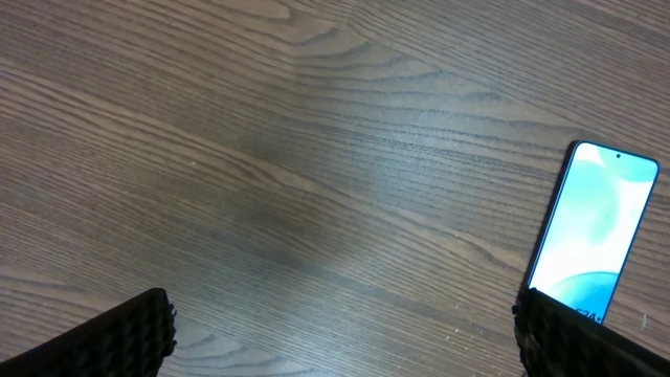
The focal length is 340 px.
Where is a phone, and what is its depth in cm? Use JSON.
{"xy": [608, 177], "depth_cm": 28.3}
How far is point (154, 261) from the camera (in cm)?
29.5
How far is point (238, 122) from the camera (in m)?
0.282
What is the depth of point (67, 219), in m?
0.290
